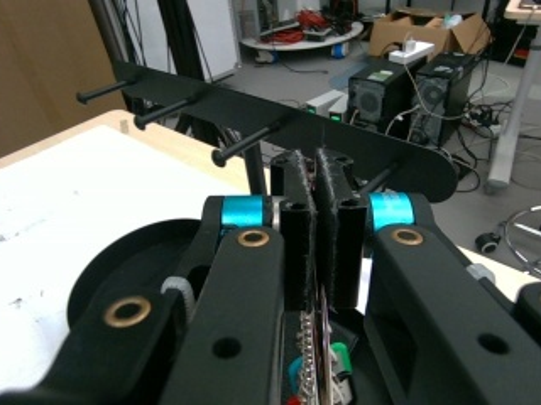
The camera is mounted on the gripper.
The scene depth at the point at (103, 218) is 0.445m.
Measured from the camera, the point at (259, 377) is 0.046m away.
A straight line from the point at (293, 86) to the point at (122, 149) would be 1.916m long.
Comparing the point at (122, 149) and the point at (293, 86), the smaller distance from the camera belongs to the point at (122, 149).
The point at (374, 179) has a depth from the camera of 0.148m.
The vector from the point at (335, 93) to the point at (489, 130) has a length of 0.738m.
Measured from the camera, the point at (335, 93) is 1.831m away.
The z-distance from the camera to the point at (489, 130) is 1.669m.
